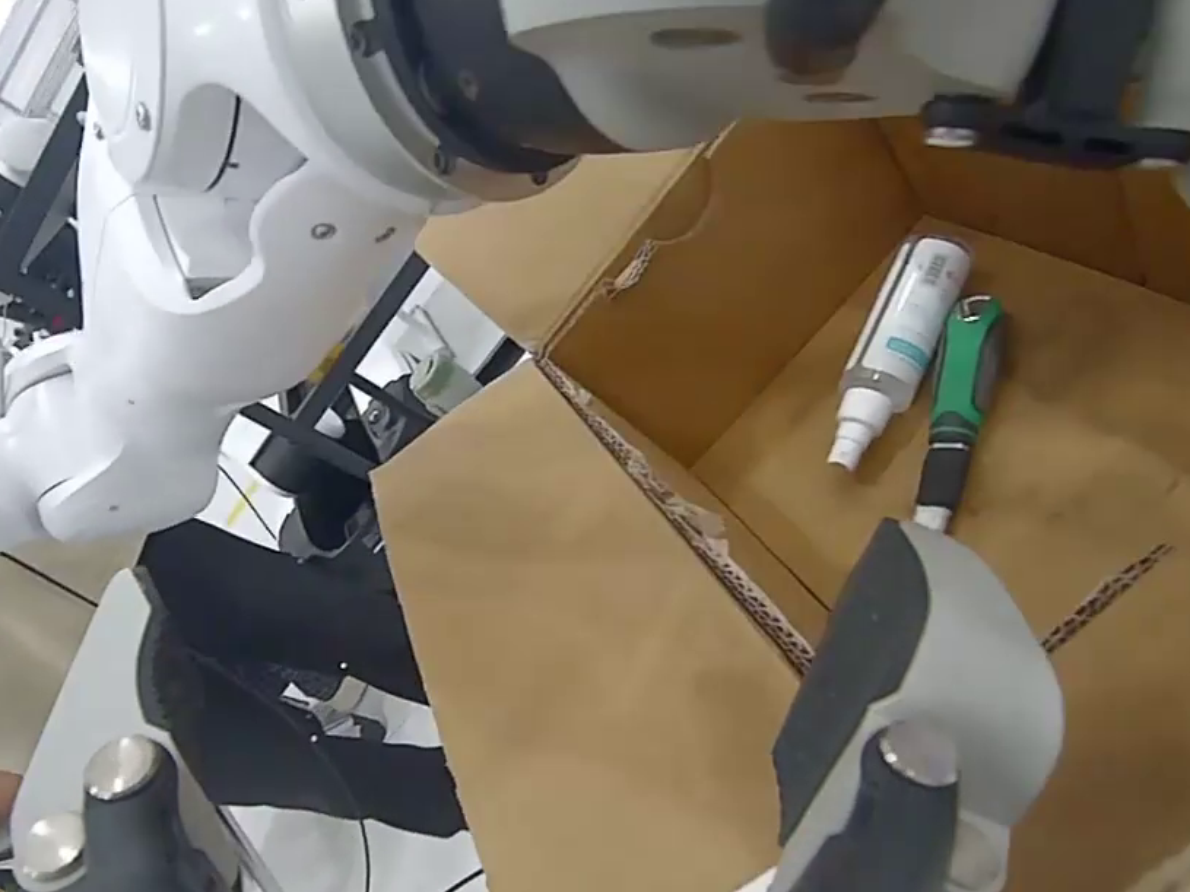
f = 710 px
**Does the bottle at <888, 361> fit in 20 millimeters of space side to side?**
no

